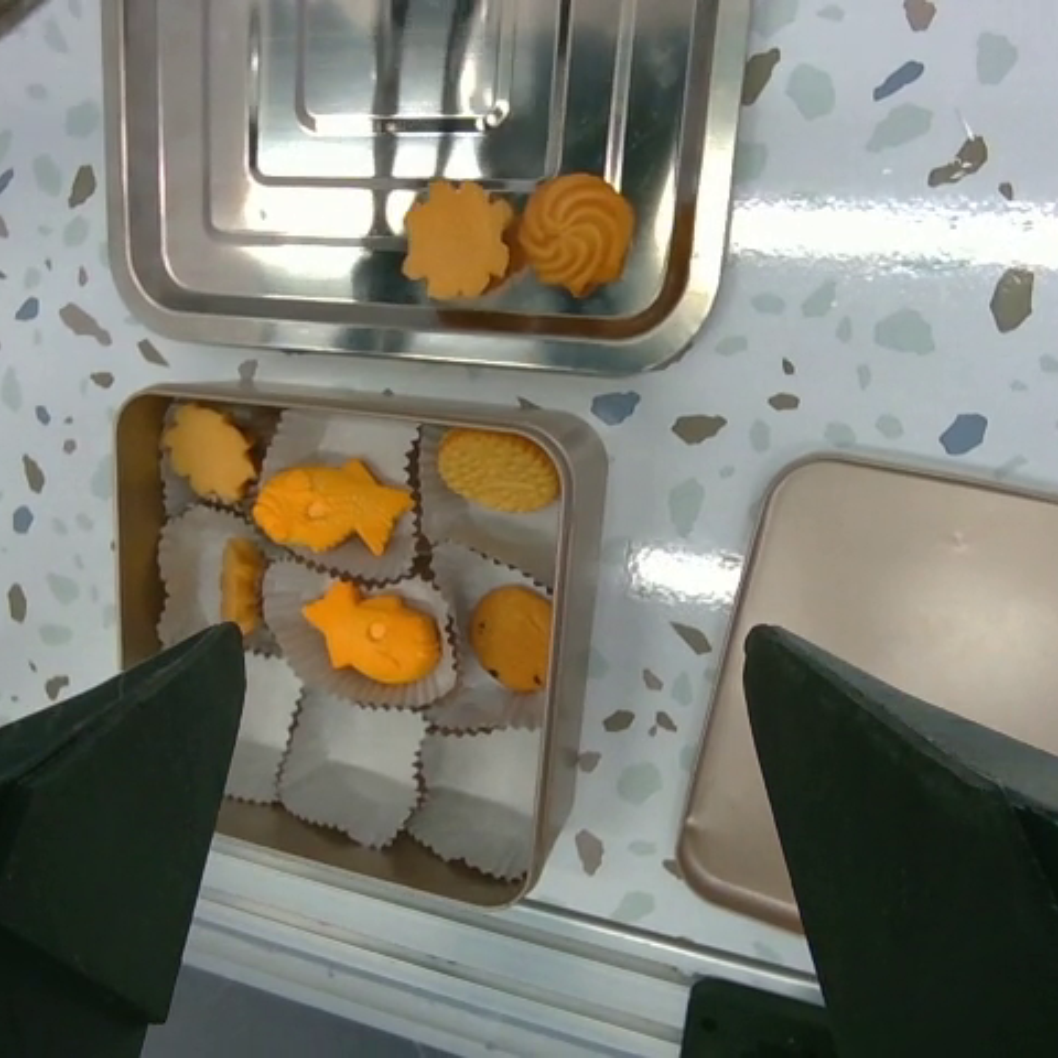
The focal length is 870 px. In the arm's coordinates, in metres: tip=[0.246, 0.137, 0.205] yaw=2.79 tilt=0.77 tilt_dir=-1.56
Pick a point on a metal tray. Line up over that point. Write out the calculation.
Metal tray: at (278, 126)
Spot straight below the gripper: (662, 511)
Offset right in the image ~ -0.158 m
Offset up in the image ~ 0.151 m
Image right, in the arm's axes = (cos(yaw), sin(yaw)) = (cos(2.79), sin(2.79)) = (-0.939, 0.344)
Image up, in the arm's axes = (-sin(yaw), cos(yaw)) = (-0.344, -0.939)
Move = offset right * image right + offset up * image up = -0.158 * (-0.939, 0.344) + 0.151 * (-0.344, -0.939) = (0.096, -0.196) m
Target = tip + move = (0.246, 0.137) + (0.096, -0.196) = (0.342, -0.059) m
Distance to move = sqrt(0.096**2 + (-0.196)**2) = 0.218 m
Already lined up (within 0.02 m)? 0.218 >= 0.02, so no
